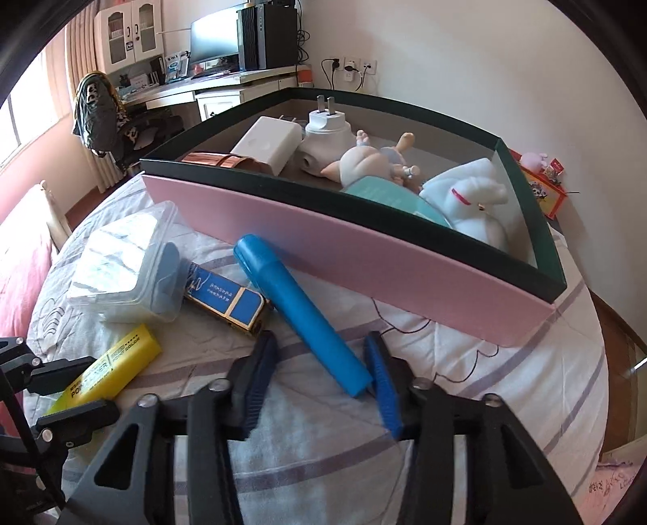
lens-to-pixel [416, 120] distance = 9 inches
pixel [220, 181] or pixel [529, 290] nearer camera = Pixel [529, 290]
real distance pixel [368, 218] to pixel [142, 257] = 4 inches
